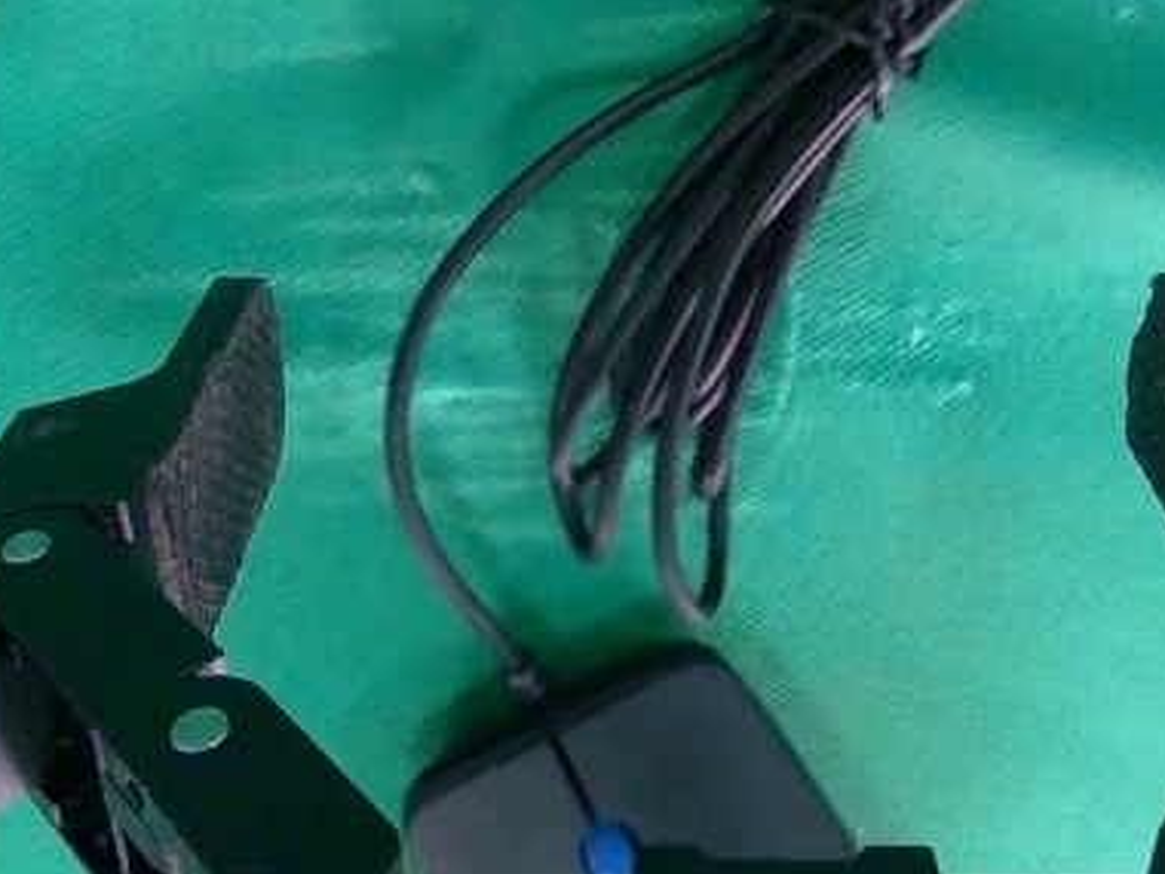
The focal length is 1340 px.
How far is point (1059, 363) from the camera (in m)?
0.20
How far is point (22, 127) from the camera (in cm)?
16.0
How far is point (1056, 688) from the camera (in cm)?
22.6
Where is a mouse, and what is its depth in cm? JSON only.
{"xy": [633, 808], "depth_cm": 20.5}
